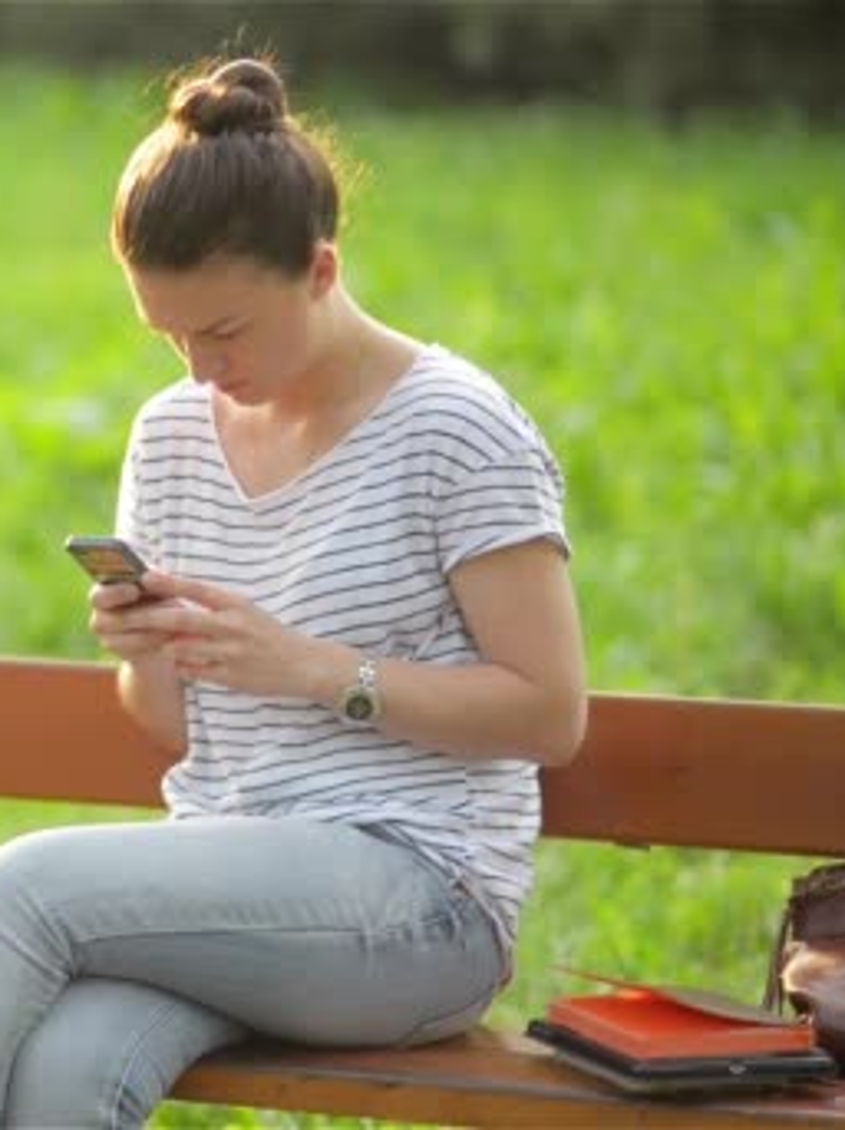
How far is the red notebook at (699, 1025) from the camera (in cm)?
612.9
